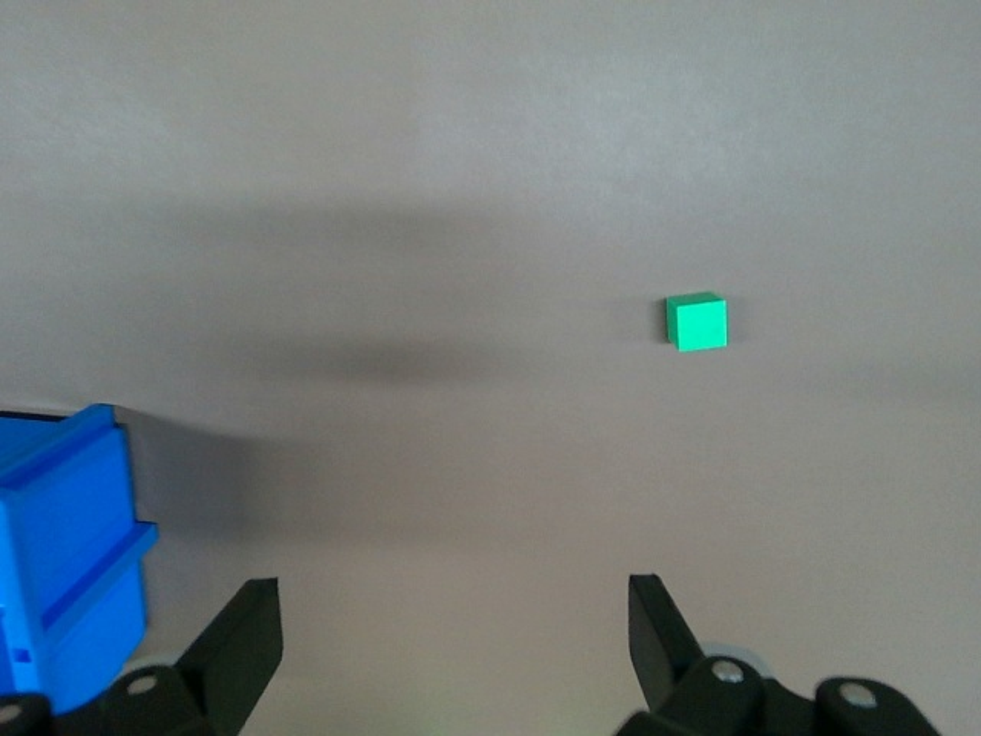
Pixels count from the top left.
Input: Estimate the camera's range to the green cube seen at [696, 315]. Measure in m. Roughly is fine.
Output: approximately 0.43 meters
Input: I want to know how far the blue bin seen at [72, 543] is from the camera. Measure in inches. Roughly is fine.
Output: approximately 18 inches
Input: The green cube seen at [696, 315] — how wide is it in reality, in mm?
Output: approximately 41 millimeters
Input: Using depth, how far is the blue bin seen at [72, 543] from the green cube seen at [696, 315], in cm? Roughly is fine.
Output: approximately 51 centimeters
